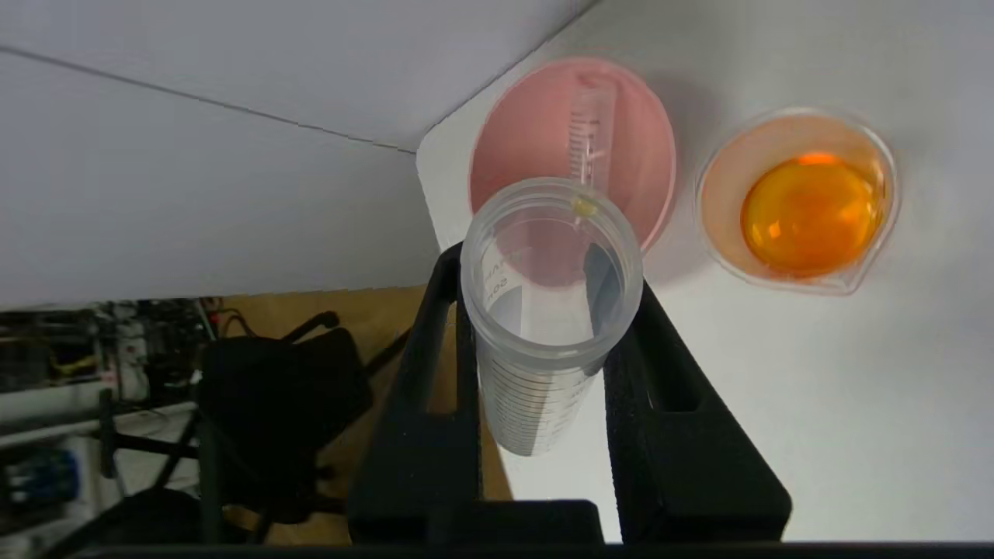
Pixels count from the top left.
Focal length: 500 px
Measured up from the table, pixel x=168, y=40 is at 23.6 centimeters.
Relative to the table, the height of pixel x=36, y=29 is 29.1 centimeters.
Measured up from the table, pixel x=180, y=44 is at 23.0 centimeters.
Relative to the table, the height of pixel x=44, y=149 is 26.7 centimeters.
